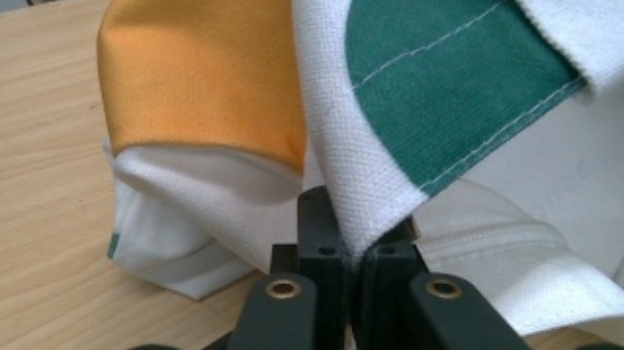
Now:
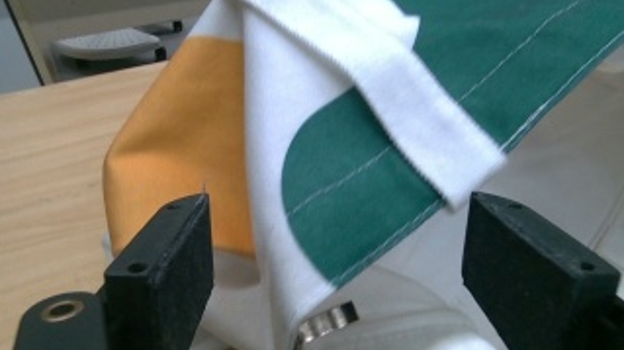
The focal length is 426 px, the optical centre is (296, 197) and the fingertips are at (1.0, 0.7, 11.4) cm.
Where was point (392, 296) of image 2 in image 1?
[462, 207]
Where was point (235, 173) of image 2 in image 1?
[265, 56]
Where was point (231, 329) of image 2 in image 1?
[259, 250]
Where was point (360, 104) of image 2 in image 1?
out of view
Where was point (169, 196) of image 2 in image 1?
[182, 81]
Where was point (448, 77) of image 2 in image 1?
out of view
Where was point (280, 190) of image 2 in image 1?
[344, 51]
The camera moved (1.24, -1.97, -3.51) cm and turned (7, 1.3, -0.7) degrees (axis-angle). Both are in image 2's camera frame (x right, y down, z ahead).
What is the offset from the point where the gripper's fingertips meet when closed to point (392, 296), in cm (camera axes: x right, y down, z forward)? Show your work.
Match in image 1: (462, 207)
Lens distortion: small
Corrected for the turn = (462, 207) rotated by (-7, -1.3, 0.7) degrees = (452, 261)
Shift in x = 452 − 392 = 60 px
Pixels from centre = 452 − 296 = 156 px
Depth = (focal length × move right − pixels from centre × move ahead) / shift = (426 × 1.24 − 156 × (-3.51)) / 60 = (528.24 − (-547.56)) / 60 = 1075.8 / 60 = 17.9 cm
Right of the camera = (x − centre x) × depth / focal length = (392 − 296) × 17.9 / 426 = 4.0 cm
Down from the camera = (y − centre y) × depth / focal length = (296 − 197) × 17.9 / 426 = 4.2 cm
From the fingertips = (right, down, depth) − fingertips = (4.0, 4.2, 17.9) − (1.0, 0.7, 11.4) = (3.0, 3.5, 6.5) cm
Between the fingers? no
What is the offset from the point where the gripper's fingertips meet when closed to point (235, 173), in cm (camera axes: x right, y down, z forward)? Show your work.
Match in image 1: (265, 56)
Lens distortion: small
Corrected for the turn = (265, 56) rotated by (-7, -1.3, 0.7) degrees = (258, 111)
Shift in y = 111 − 173 = -62 px
Pixels from centre = 111 − 197 = -86 px
Depth = (focal length × move down − pixels from centre × move ahead) / shift = (426 × (-1.97) − (-86) × (-3.51)) / (-62) = (-839.22 − 301.86) / (-62) = -1141.08 / (-62) = 18.4 cm
Right of the camera = (x − centre x) × depth / focal length = (235 − 296) × 18.4 / 426 = -2.6 cm
Down from the camera = (y − centre y) × depth / focal length = (173 − 197) × 18.4 / 426 = -1.0 cm
From the fingertips = (right, down, depth) − fingertips = (-2.6, -1.0, 18.4) − (1.0, 0.7, 11.4) = (-3.6, -1.7, 7.0) cm
Between the fingers? no
